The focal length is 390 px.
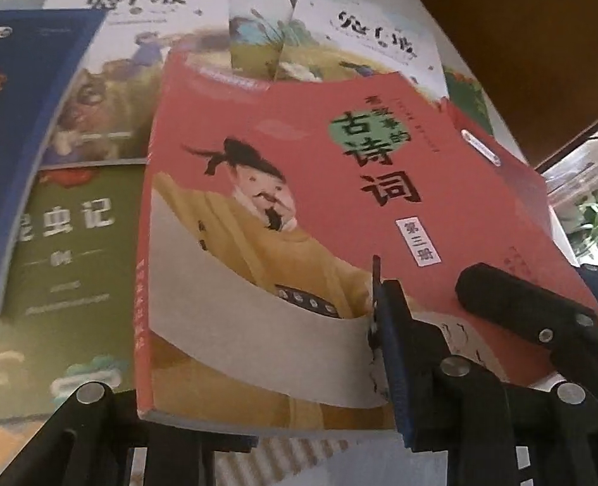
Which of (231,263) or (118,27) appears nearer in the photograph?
(231,263)

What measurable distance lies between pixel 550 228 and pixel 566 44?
207mm

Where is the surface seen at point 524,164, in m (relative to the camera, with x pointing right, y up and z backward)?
(0.233, 0.076, -0.349)

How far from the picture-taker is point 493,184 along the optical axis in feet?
0.565

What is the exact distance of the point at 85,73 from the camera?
0.211 m

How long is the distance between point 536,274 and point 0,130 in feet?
0.968

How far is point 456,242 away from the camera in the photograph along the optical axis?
5.95 inches

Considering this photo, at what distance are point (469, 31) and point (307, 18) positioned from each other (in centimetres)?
26.7

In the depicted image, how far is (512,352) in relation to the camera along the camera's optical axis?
117 millimetres

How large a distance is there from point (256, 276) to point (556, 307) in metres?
0.096

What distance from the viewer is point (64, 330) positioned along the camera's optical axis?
170 mm

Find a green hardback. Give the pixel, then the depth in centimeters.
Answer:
[74, 250], 18.4 centimeters

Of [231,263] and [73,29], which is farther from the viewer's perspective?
[73,29]

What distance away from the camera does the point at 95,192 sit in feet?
0.649

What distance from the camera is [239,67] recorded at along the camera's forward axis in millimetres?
251

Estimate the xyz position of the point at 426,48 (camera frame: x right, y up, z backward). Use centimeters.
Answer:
(13.2, 20.1, -35.2)

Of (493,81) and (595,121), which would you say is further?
(493,81)

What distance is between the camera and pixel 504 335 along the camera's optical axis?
122 mm

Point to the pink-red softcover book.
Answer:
(307, 175)
